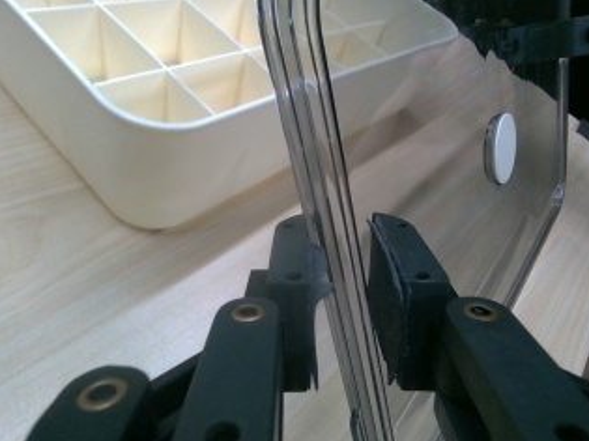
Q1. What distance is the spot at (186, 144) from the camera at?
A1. Approximately 6.4 in.

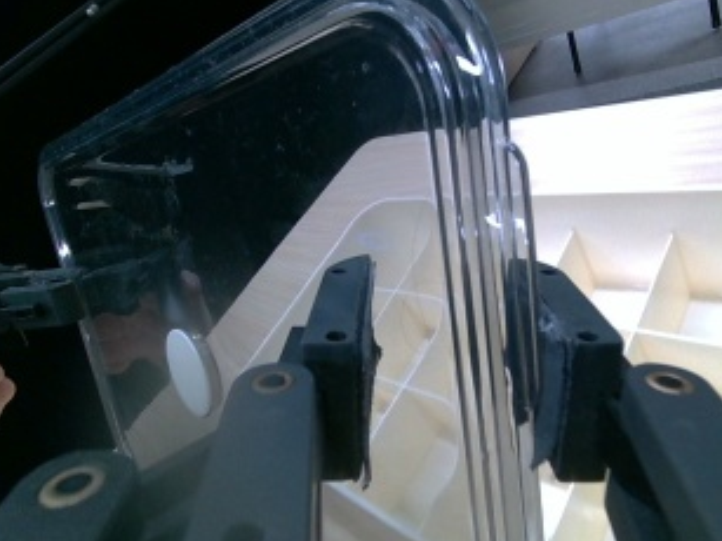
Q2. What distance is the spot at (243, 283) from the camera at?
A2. Approximately 9.0 in.

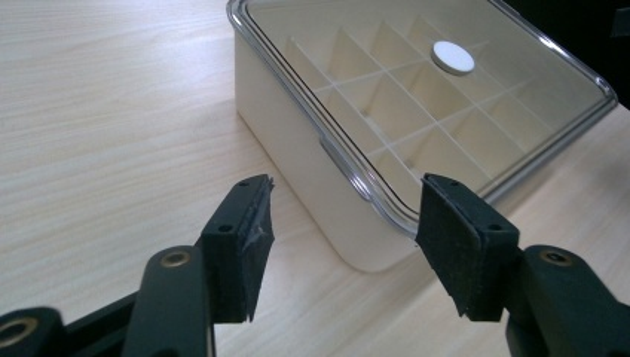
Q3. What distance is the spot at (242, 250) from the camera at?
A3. Approximately 2.9 in.

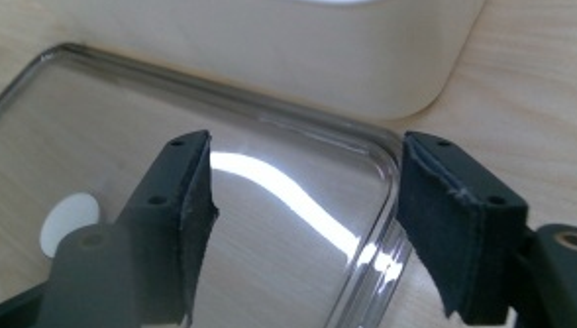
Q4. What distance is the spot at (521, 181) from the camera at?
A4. Approximately 6.4 in.

